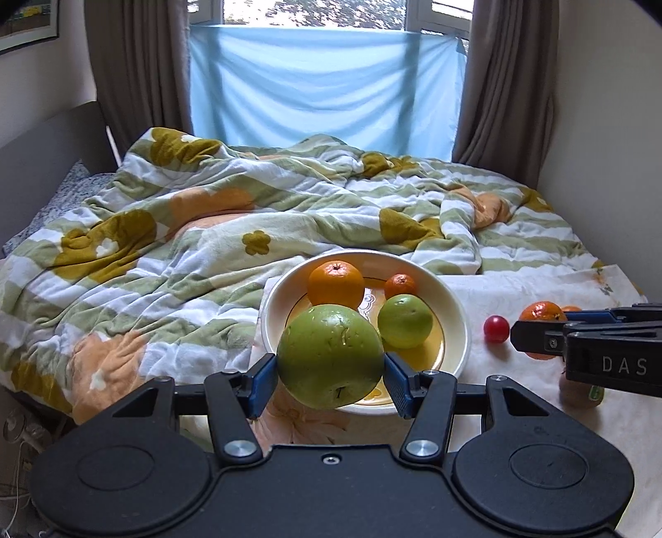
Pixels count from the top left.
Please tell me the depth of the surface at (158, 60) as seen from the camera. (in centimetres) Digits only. 86.2
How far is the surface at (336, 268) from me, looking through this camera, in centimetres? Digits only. 29.8
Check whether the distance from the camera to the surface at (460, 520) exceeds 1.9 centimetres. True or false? True
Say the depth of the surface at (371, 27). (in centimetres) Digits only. 98.9
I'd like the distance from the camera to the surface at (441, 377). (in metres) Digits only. 0.099
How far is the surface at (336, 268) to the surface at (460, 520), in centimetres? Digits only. 26.6
